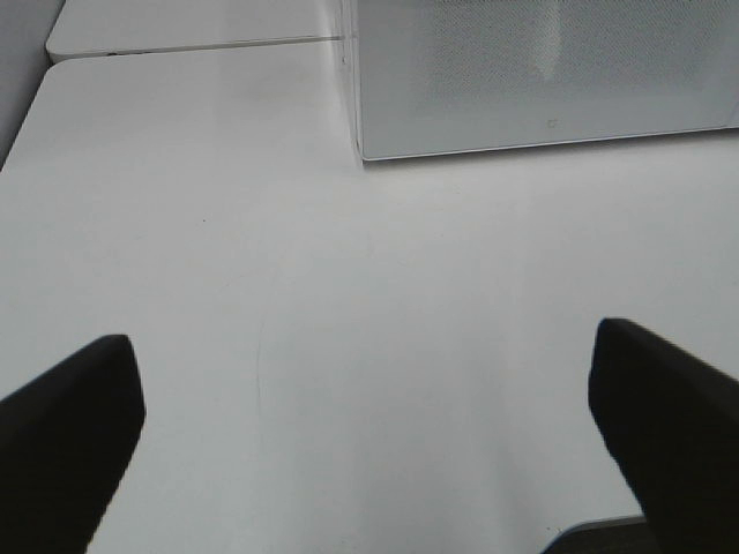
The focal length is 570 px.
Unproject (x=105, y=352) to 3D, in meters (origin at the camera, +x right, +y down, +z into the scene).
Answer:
(-0.049, 0.019, 0.109)

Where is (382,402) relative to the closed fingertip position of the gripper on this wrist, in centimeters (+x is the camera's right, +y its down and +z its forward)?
(1.1, 7.2, 27.1)

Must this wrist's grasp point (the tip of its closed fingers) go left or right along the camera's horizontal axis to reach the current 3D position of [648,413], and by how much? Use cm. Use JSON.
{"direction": "right", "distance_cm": 4.9}

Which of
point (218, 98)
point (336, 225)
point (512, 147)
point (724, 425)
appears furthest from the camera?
point (218, 98)

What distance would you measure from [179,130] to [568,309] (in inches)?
16.80

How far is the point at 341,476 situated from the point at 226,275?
19.3 centimetres

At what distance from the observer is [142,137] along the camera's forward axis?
1.970ft

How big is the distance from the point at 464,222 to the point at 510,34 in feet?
0.512

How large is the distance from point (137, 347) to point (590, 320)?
1.114 feet

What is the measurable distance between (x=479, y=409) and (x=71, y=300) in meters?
0.330

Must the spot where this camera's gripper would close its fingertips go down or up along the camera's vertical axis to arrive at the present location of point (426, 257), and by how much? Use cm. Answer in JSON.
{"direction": "up", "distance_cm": 2.7}

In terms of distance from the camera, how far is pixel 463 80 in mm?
481

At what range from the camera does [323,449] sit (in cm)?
37.2

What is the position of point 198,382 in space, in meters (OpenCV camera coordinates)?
(-0.121, 0.093, 0.408)

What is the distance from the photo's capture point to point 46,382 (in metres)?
0.097

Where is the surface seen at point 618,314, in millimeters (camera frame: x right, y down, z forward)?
(188, 47, 431)

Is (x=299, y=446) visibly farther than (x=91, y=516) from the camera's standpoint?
Yes

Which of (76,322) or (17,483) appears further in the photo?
(76,322)

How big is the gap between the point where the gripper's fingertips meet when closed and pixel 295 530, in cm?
26.1

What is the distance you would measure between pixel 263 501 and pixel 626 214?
14.70 inches

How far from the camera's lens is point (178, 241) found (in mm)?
499

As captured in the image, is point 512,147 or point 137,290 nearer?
point 137,290

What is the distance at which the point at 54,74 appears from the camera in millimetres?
689

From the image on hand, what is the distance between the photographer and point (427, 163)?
0.555 meters

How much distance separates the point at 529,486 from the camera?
35.2 centimetres

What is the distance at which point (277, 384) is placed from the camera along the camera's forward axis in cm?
40.4

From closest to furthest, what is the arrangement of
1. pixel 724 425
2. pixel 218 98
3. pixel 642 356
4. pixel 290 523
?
pixel 724 425 → pixel 642 356 → pixel 290 523 → pixel 218 98
